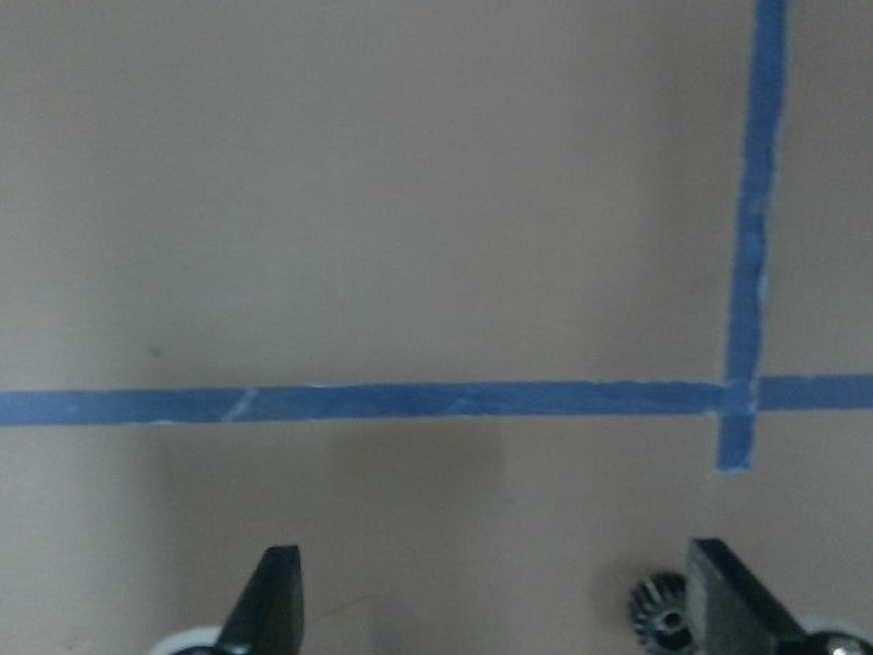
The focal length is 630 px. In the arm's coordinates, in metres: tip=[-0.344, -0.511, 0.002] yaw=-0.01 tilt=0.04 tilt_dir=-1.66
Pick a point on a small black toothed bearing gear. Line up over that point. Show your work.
Small black toothed bearing gear: at (656, 606)
Going straight down, the gripper lands at: (487, 545)
Error right in the image ≈ 0.045 m
Error up in the image ≈ -0.018 m
Image right, in the arm's axes = (cos(yaw), sin(yaw)) = (cos(-0.01), sin(-0.01)) = (1.000, -0.010)
Image up, in the arm's axes = (-sin(yaw), cos(yaw)) = (0.010, 1.000)
Move = error right × image right + error up × image up = 0.045 × (1.000, -0.010) + (-0.018) × (0.010, 1.000) = (0.045, -0.018) m
Goal = tip + move = (-0.344, -0.511) + (0.045, -0.018) = (-0.299, -0.529) m
Distance to move = √(0.045² + (-0.018)²) = 0.048 m
Lined up to begin with (within 0.02 m)? 0.048 ≥ 0.02, so no
